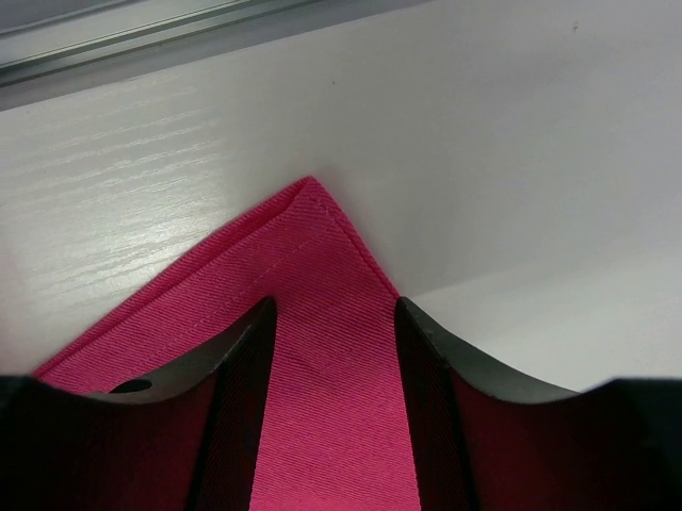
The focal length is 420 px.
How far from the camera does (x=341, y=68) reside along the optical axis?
128 mm

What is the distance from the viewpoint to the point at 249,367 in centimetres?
9.7

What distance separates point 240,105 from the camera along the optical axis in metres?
0.13

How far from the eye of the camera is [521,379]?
80 millimetres

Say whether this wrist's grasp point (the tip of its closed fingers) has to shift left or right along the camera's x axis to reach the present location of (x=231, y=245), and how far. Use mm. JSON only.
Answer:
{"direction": "left", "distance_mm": 34}

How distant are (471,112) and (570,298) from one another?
0.08 meters

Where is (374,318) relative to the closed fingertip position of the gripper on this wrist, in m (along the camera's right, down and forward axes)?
(0.015, 0.005, 0.007)

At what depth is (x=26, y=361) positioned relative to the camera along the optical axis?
15.5 cm

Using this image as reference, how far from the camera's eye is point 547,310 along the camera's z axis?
0.16 m

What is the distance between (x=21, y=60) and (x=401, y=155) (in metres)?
0.12

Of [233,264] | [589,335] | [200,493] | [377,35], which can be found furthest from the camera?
[589,335]

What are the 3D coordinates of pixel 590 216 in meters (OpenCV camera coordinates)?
(0.090, -0.015, 0.151)

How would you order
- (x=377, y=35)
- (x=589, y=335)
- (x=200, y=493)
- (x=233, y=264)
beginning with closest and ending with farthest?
1. (x=200, y=493)
2. (x=377, y=35)
3. (x=233, y=264)
4. (x=589, y=335)

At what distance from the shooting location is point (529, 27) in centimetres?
12.7

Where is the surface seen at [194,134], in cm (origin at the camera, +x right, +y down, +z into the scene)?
(-4.7, -3.9, 13.2)

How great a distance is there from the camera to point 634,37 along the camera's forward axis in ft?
0.43

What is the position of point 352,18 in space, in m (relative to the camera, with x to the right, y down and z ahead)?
(0.003, -0.075, 0.130)

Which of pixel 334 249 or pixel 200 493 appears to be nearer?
pixel 200 493

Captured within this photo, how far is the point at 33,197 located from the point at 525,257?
17.1 cm

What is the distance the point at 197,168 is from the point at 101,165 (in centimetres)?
3.1

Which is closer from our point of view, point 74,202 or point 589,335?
point 74,202

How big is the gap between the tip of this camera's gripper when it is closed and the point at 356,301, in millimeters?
10

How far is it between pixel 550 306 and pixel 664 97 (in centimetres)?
8.1

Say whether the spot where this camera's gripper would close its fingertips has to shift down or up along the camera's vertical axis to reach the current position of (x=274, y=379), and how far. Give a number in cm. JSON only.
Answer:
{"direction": "down", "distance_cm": 2.9}

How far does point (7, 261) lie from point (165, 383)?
107mm

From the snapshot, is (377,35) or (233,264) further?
(233,264)

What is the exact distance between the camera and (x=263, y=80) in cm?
12.8
